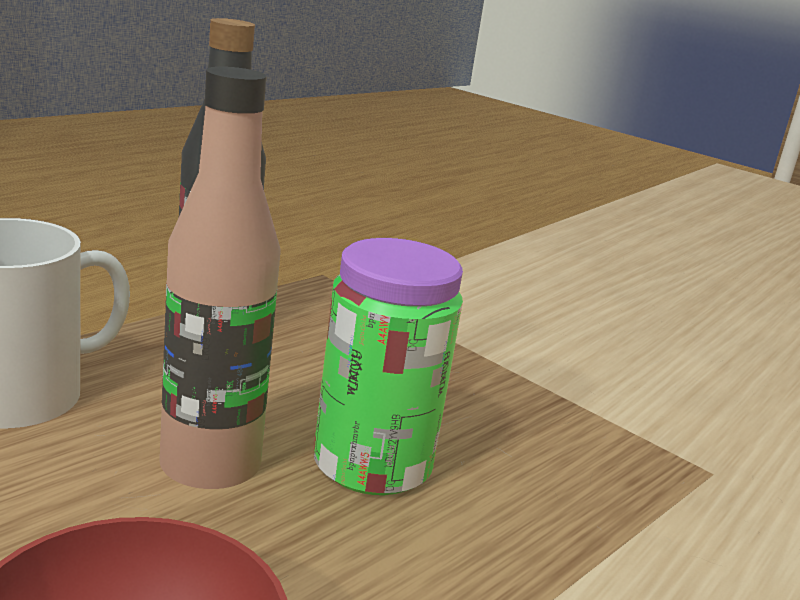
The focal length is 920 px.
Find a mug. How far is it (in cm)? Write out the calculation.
Pixel: (46, 319)
Edges: (64, 228), (64, 412)
Size in pixels = 412 - 228 = 184 px
Actual size ≈ 11.5 cm
Depth = focal length × actual size / size in pixels = 920 × 11.5 / 184 = 57.5 cm
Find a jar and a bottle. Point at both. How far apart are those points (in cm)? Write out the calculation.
Jar: pixel (387, 364), depth ≈ 50.1 cm
Bottle: pixel (221, 297), depth ≈ 47.8 cm
Gap across the image ≈ 9.4 cm
Depth gap = 50.1 - 47.8 = 2.3 cm
Straight-line distance = √(gap across the image² + depth gap²) = √(9.4² + 2.3²) = 9.7 cm
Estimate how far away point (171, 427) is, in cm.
51.8
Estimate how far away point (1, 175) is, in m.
2.966
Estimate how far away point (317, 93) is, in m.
4.804
